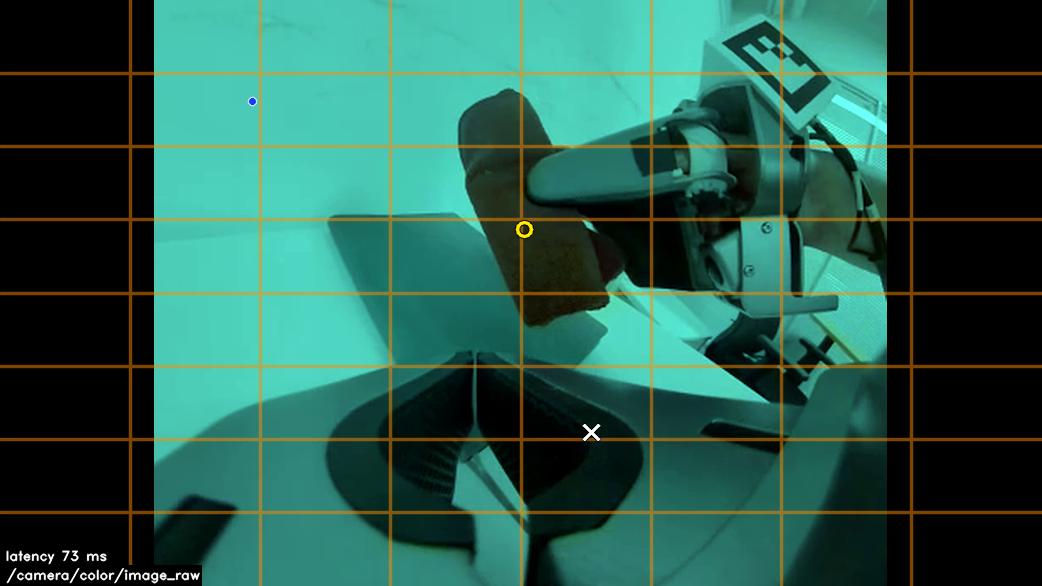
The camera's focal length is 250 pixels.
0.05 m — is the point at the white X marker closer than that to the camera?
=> no
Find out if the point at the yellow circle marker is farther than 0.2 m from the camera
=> no
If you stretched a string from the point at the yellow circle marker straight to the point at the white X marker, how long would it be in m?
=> 0.100
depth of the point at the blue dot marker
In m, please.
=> 0.085
